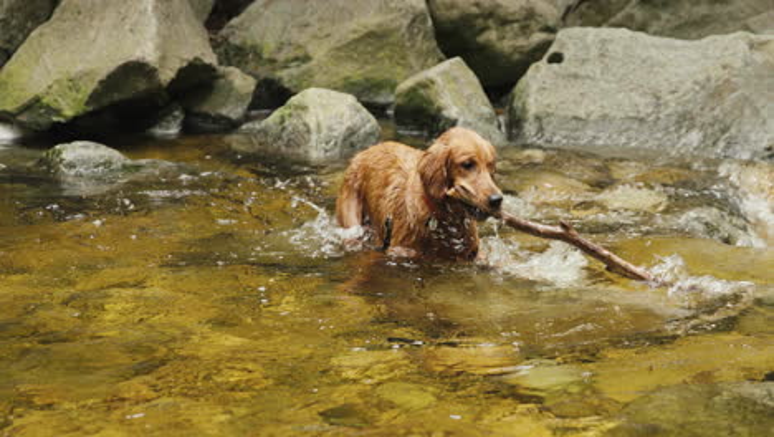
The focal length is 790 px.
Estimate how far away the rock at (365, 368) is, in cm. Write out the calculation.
Edge pixels: (331, 364), (410, 365)
True span ~ 34.8 cm
Span in pixels = sqrt((410 - 331)**2 + (365 - 364)**2) = 79 px
Distance = focal length * true span / span in pixels = 790 * 34.8 / 79 = 348.0 cm
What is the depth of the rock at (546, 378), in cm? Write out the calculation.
Edge pixels: (502, 375), (589, 384)
True span ~ 35.4 cm
Span in pixels = sqrt((589 - 502)**2 + (384 - 375)**2) = 87 px
Distance = focal length * true span / span in pixels = 790 * 35.4 / 87 = 321.4 cm
